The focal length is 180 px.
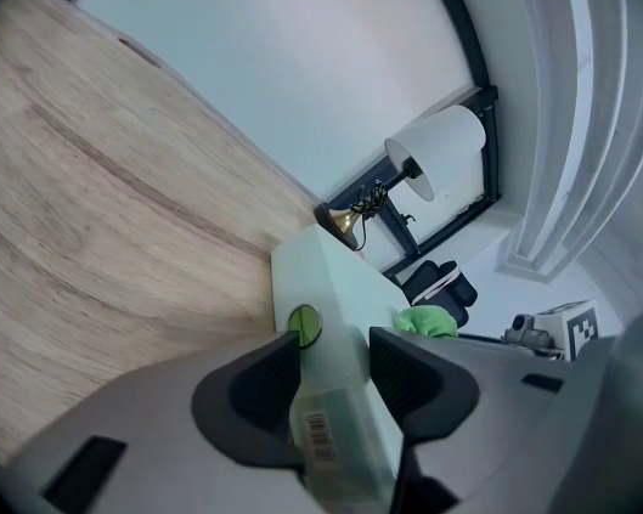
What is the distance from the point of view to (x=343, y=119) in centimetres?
64.1

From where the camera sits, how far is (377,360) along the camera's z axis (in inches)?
3.44

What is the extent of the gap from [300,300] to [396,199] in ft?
3.46

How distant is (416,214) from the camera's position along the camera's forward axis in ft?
3.67

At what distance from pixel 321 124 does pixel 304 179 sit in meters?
0.26

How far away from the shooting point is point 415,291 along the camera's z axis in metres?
1.14

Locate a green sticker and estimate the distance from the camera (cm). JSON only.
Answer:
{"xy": [305, 322], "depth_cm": 11.2}

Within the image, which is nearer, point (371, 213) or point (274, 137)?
point (371, 213)

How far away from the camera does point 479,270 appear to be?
1256mm

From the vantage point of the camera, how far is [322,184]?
85.4 cm

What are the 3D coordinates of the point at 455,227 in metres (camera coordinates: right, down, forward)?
(1.054, -0.218, 1.232)

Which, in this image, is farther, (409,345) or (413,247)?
(413,247)

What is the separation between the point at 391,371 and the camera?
73mm

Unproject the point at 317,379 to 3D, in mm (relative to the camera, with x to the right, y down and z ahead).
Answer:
(-3, 69, 94)

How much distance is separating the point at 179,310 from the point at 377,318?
0.423ft

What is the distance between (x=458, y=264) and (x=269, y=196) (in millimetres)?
1428

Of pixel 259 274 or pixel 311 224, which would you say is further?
pixel 311 224

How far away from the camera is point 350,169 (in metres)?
0.83
